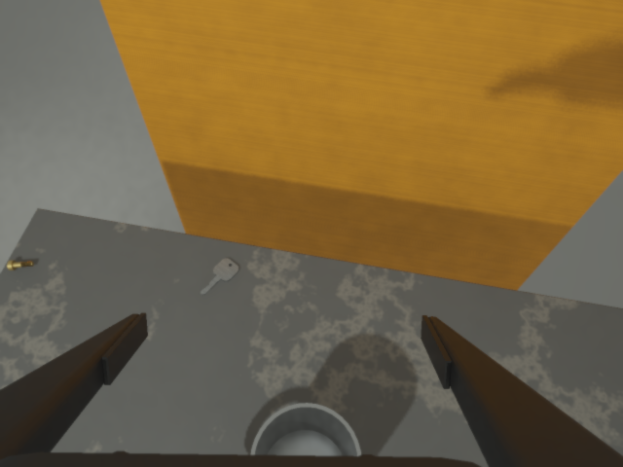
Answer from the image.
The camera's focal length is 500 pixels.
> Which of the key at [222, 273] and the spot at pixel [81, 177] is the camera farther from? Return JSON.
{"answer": "spot at pixel [81, 177]"}
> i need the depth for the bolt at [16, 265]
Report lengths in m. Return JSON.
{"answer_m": 0.546}
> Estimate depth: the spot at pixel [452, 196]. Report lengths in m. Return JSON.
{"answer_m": 0.885}
